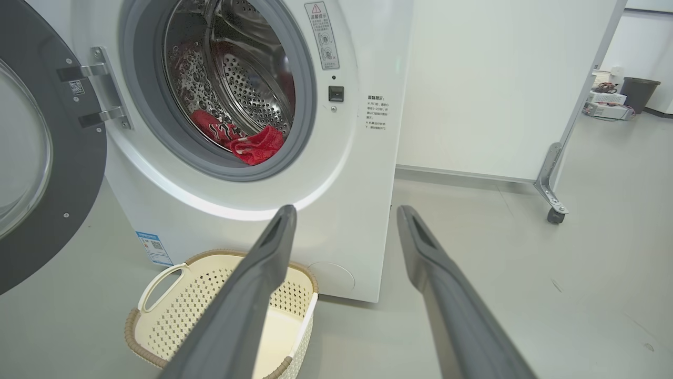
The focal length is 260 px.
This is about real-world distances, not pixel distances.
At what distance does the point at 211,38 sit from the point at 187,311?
65.5cm

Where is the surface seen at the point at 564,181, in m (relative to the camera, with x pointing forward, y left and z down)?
(1.069, -0.972, -0.025)

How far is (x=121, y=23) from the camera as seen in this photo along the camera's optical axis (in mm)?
359

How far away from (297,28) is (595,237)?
1.042 m

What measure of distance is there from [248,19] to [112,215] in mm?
776

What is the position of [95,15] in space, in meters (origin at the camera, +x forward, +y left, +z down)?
(0.358, 0.351, -0.253)

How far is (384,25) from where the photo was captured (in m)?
0.289

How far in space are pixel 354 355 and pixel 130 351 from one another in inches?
17.08

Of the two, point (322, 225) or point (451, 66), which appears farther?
point (451, 66)

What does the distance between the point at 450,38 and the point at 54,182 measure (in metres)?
0.948

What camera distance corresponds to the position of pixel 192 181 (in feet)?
1.611

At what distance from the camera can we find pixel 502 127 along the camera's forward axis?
0.864 metres

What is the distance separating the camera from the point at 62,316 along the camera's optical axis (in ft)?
1.759

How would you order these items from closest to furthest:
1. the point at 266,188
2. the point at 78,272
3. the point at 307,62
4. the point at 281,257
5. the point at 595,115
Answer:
1. the point at 281,257
2. the point at 307,62
3. the point at 266,188
4. the point at 78,272
5. the point at 595,115

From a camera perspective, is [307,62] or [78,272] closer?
[307,62]

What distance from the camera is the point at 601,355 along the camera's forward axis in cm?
48.1

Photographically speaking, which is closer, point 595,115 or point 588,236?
point 588,236

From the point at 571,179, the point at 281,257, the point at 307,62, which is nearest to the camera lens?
the point at 281,257

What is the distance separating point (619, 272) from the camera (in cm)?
66.0

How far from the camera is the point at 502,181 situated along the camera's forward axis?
3.500 feet

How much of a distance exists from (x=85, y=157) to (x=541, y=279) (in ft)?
3.275

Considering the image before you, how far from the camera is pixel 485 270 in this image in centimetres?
67.5

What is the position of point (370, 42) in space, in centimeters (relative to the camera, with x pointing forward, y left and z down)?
(30.1, -4.1, -16.9)
